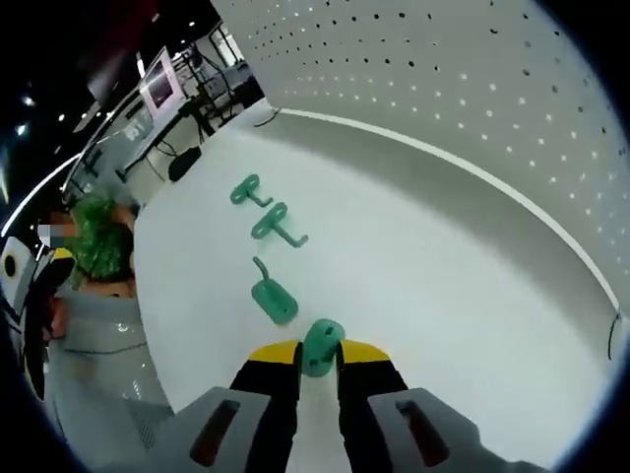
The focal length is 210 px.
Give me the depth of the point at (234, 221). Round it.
0.23 meters.
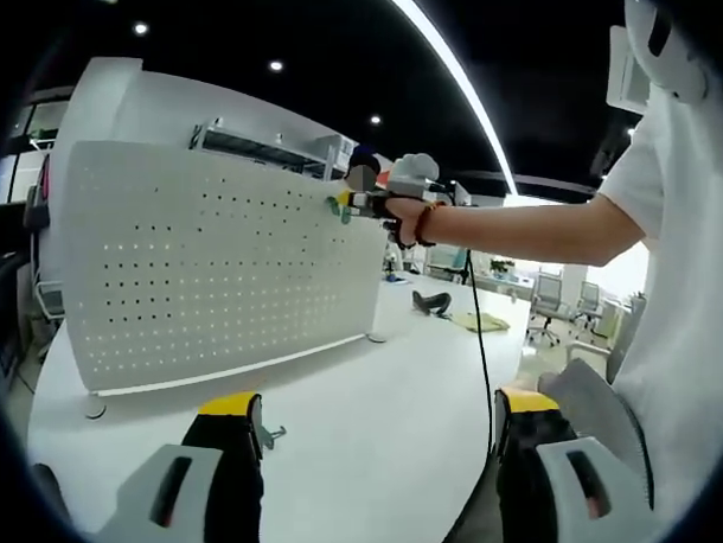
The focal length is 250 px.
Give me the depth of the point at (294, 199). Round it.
0.44 meters.
